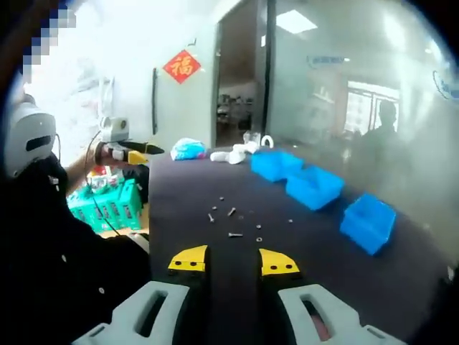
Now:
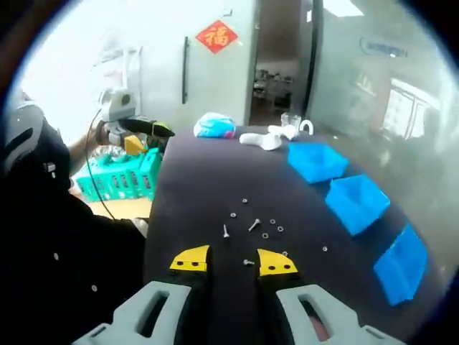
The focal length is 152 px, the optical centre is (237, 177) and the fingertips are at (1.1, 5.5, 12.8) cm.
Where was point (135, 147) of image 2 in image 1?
[139, 159]
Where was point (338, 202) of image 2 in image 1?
[297, 189]
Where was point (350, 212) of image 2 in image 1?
[309, 195]
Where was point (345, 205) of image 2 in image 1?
[304, 191]
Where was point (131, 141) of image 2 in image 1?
[135, 155]
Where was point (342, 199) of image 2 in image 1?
[301, 187]
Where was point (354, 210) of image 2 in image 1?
[312, 193]
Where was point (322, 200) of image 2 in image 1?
[284, 191]
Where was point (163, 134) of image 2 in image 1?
[154, 151]
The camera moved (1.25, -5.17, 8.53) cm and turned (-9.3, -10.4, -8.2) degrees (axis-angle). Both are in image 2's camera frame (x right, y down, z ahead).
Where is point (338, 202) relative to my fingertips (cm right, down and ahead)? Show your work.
Same point in image 1: (297, 189)
Lens distortion: too large to triangulate
Depth ≈ 25.6 cm
Right of the camera ≈ 20.5 cm
Down from the camera ≈ 5.0 cm
Offset = (right, down, depth) − fingertips = (20.5, 5.0, 25.6) − (1.1, 5.5, 12.8) = (19.4, -0.5, 12.8) cm
Would the fingertips close on that exact spot? no
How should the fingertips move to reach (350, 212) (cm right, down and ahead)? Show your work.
Same point in image 1: (309, 195)
Lens distortion: too large to triangulate
Depth ≈ 22.5 cm
Right of the camera ≈ 21.4 cm
Down from the camera ≈ 6.6 cm
Offset = (right, down, depth) − fingertips = (21.4, 6.6, 22.5) − (1.1, 5.5, 12.8) = (20.3, 1.1, 9.7) cm
Would the fingertips close on that exact spot? no
